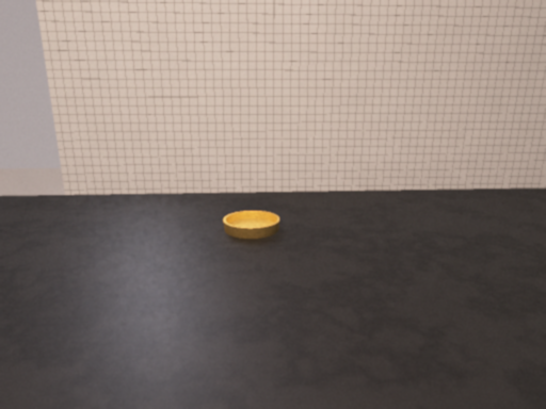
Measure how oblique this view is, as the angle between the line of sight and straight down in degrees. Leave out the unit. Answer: 74
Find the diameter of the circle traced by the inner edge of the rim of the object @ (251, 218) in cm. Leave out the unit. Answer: 5.3
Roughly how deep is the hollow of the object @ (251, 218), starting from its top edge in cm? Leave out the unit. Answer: 0.8
